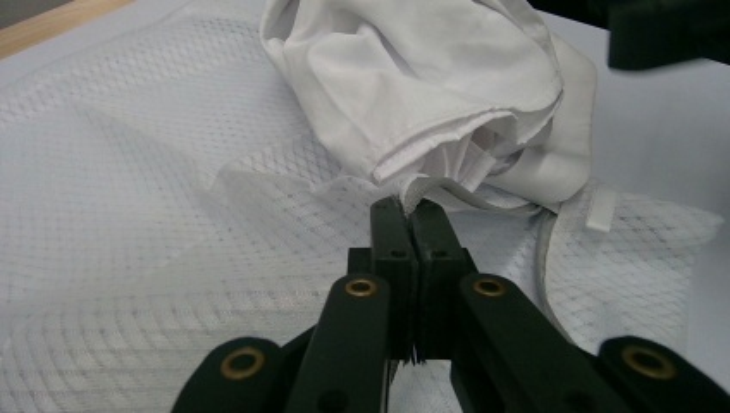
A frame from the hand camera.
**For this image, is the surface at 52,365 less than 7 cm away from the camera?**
No

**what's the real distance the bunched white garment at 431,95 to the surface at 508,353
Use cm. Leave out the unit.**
9.9

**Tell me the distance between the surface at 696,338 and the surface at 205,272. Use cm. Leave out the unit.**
22.2

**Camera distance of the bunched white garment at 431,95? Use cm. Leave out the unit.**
13.4

